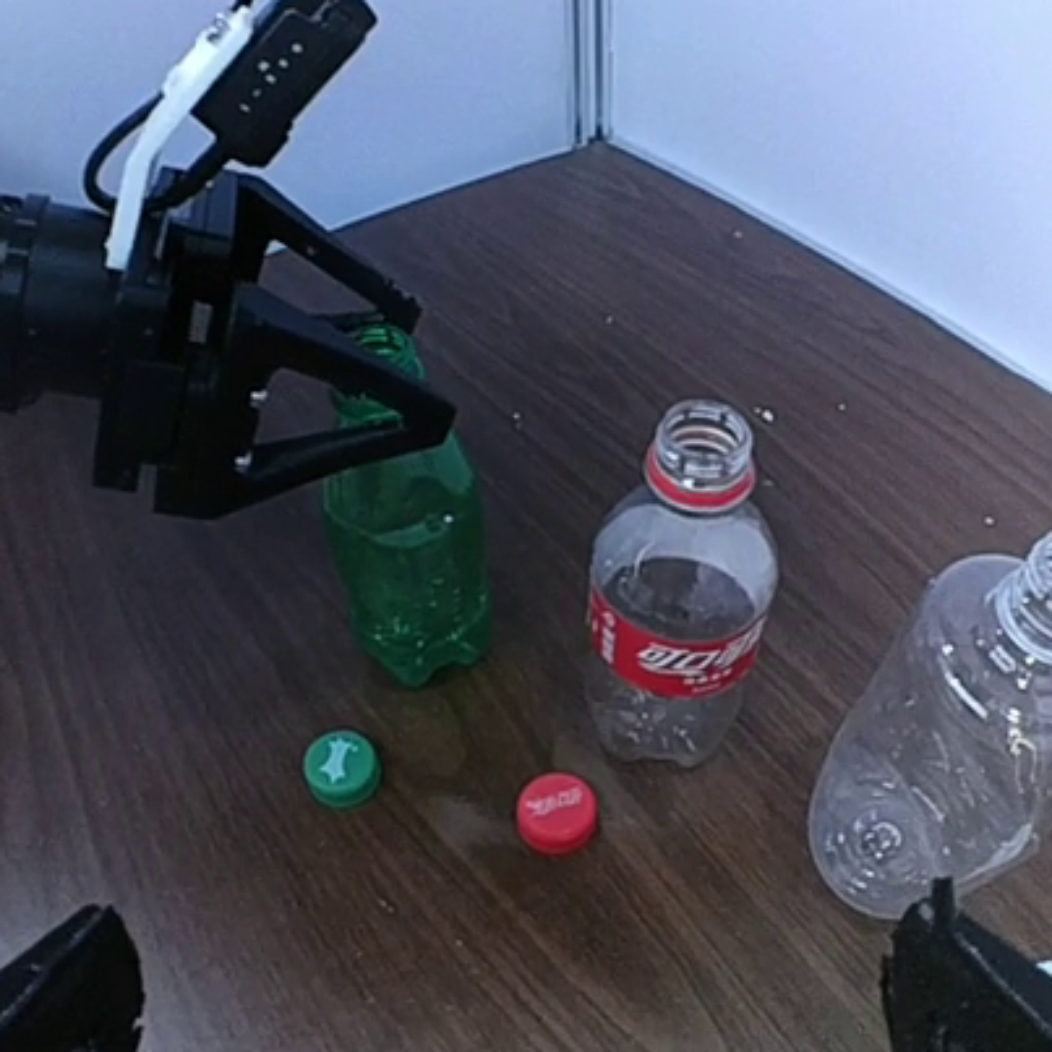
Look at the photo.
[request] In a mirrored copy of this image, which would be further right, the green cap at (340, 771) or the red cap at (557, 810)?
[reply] The green cap.
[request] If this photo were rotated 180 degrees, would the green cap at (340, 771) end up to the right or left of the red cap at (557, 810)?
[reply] Right.
